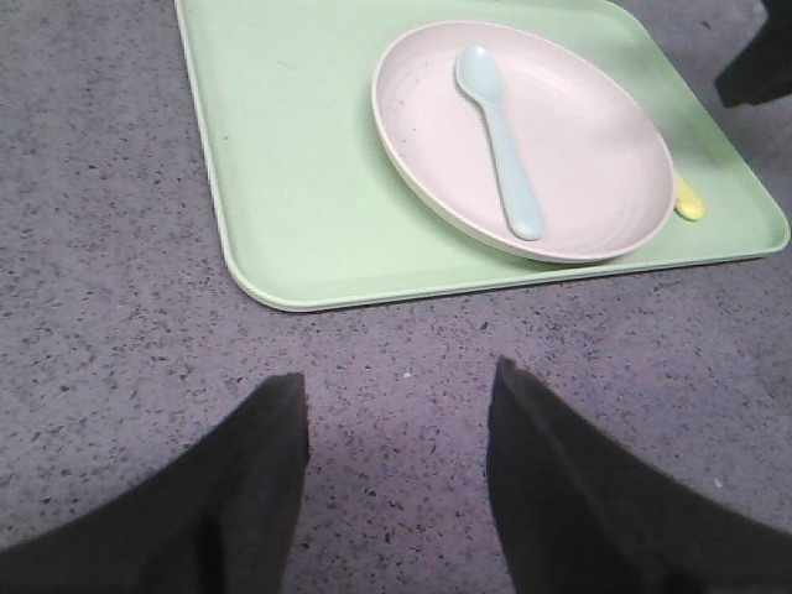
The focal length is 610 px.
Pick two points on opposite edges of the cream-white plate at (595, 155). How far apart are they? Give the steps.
True size ≈ 19.4 cm
Opposite edges: (376, 70), (667, 216)
Size in the image = √((667 − 376)² + (216 − 70)²) = 326 px
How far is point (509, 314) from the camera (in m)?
0.327
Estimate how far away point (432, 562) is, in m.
0.247
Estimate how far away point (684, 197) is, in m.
0.414
